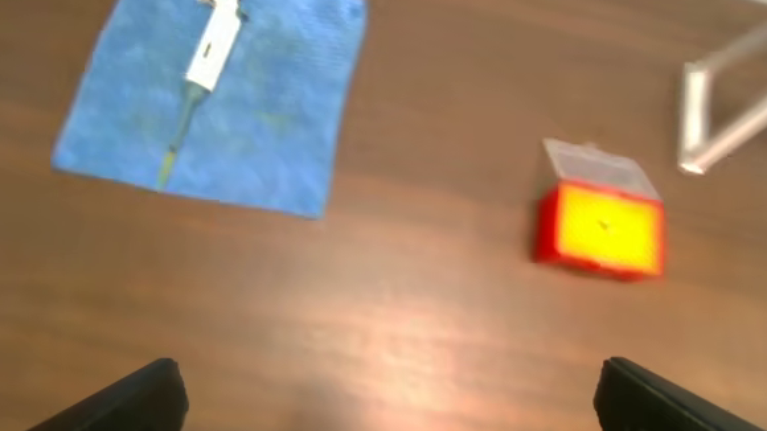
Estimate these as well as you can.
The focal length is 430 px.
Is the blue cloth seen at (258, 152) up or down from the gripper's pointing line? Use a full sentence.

In gripper coordinates, pointing straight at the blue cloth seen at (258, 152) requires the gripper to move down.

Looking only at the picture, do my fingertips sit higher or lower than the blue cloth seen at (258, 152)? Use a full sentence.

In the picture, the fingertips appear lower than the blue cloth seen at (258, 152).

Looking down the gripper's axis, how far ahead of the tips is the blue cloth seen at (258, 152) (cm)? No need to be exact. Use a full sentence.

The fingertips would draw level with the blue cloth after a forward move of 39 cm.

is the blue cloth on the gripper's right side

no

